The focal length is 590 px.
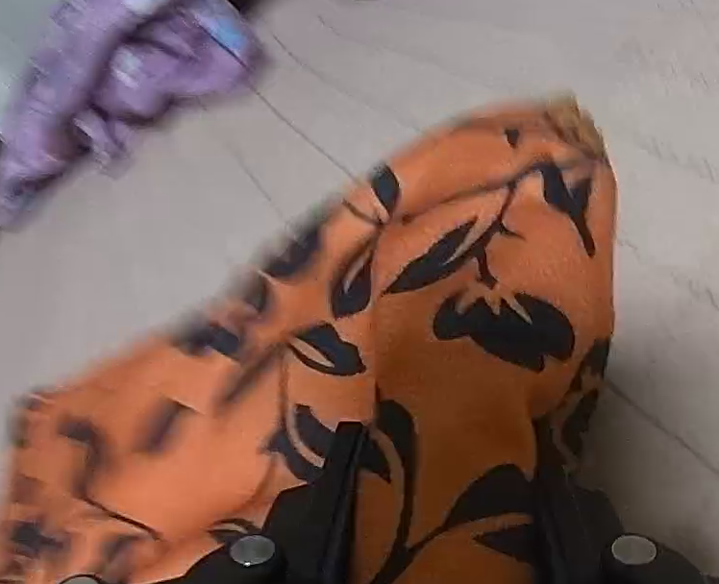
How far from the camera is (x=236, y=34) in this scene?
0.363 m

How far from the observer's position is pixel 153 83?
379 mm

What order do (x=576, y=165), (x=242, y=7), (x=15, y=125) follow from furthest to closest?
(x=15, y=125)
(x=242, y=7)
(x=576, y=165)

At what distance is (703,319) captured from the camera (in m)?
0.133

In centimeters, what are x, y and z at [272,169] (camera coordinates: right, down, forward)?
(-4.7, -6.4, 30.6)

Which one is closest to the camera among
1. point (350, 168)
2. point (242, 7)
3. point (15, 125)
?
point (350, 168)

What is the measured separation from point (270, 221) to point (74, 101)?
0.769ft

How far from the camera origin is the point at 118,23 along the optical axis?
1.149 feet

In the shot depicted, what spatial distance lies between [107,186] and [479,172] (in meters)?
0.413

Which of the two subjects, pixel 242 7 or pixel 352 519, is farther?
pixel 242 7

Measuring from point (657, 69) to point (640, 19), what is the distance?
38 mm

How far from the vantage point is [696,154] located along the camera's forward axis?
15.7 cm

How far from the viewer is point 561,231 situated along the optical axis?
0.107 metres

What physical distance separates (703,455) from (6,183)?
24.37 inches

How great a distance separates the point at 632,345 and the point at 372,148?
15.8 cm

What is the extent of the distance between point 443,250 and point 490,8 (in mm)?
226

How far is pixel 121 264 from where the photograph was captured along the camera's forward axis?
1.174 ft

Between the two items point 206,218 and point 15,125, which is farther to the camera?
point 15,125

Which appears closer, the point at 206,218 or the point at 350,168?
the point at 350,168

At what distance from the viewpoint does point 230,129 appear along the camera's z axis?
366mm

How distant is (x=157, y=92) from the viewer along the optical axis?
0.382 m

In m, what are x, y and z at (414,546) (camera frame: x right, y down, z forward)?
(0.007, 0.037, 0.080)

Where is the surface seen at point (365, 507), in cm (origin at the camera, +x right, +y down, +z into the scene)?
(0.0, 3.2, 8.5)
